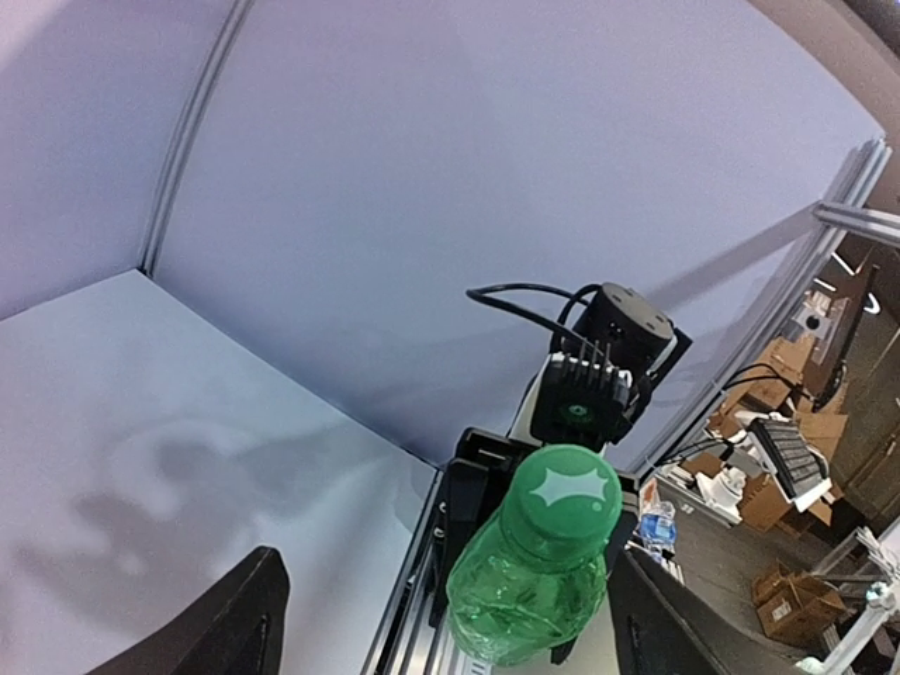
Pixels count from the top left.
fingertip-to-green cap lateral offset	27 millimetres to the right
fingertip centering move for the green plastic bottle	23 millimetres to the right, 36 millimetres down
